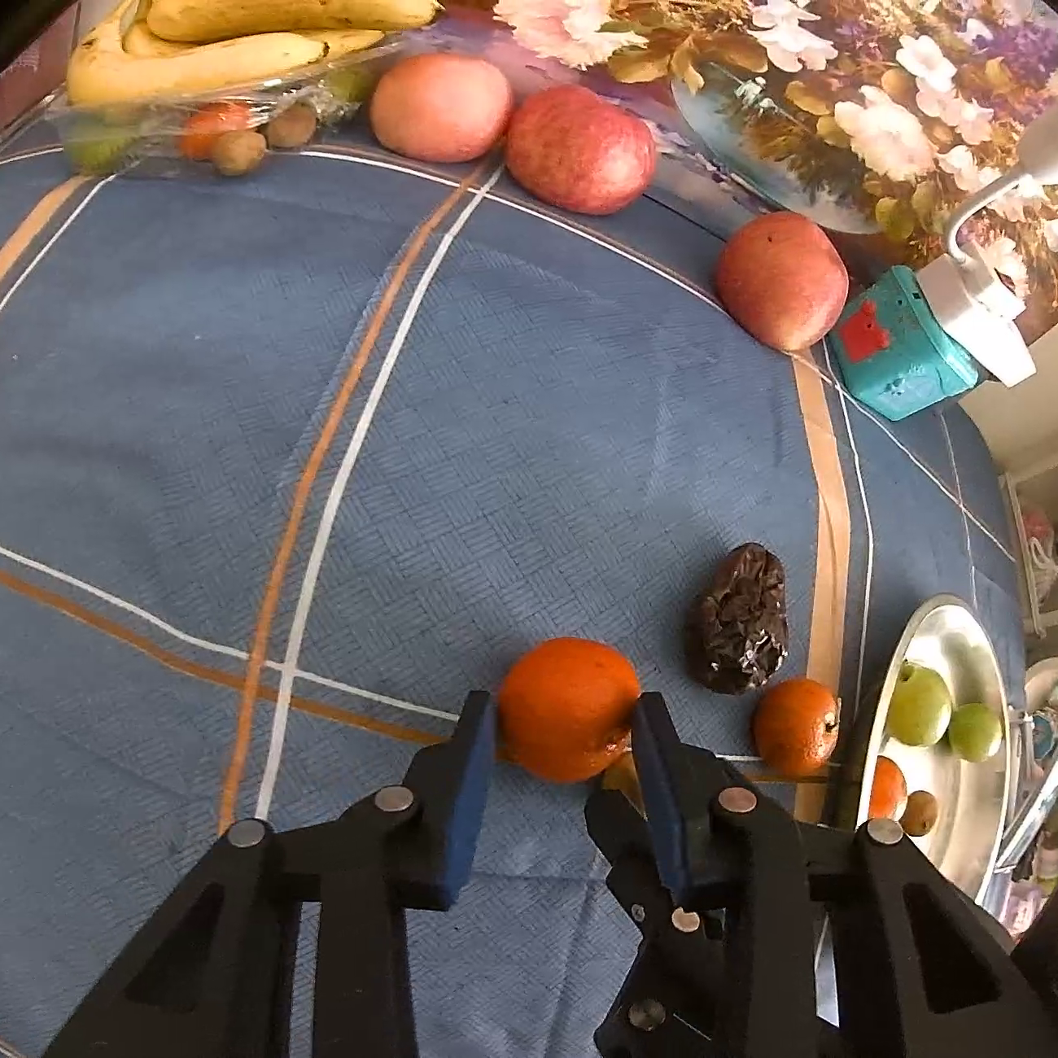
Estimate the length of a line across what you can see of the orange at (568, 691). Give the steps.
Real span ≈ 3.7 cm
Endpoints: (548, 780), (581, 639)
Span in the image = √((581 − 548)² + (780 − 639)²) = 145 px
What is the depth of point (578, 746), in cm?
11.4
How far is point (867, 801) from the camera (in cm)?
14.9
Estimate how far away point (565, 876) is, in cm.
13.2
